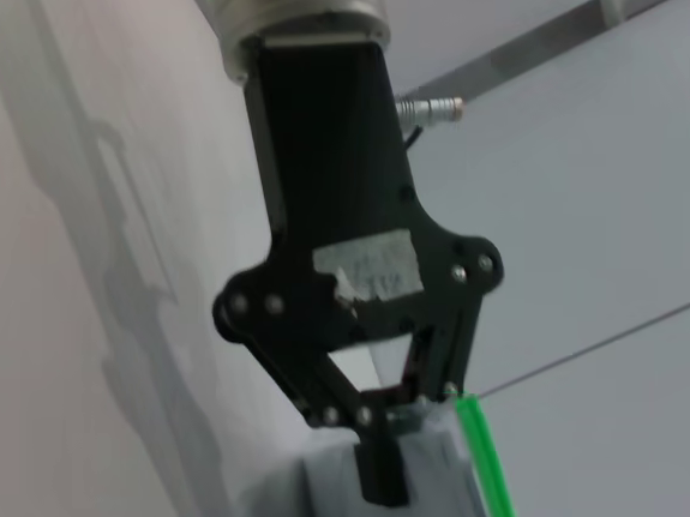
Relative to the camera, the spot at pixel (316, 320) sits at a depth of 20 centimeters.
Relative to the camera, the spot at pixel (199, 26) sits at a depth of 61 centimeters.
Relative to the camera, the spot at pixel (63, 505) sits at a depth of 15 centimeters.
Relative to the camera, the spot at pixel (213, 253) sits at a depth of 35 centimeters.
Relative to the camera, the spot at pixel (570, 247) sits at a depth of 69 centimeters.
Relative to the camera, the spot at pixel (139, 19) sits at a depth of 42 centimeters.
